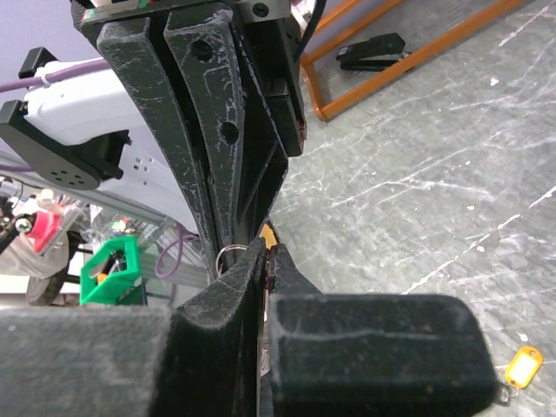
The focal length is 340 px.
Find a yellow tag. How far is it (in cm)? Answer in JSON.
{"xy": [526, 364], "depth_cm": 37.5}
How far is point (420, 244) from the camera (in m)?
0.49
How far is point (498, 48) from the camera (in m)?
0.53
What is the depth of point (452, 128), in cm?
52.5
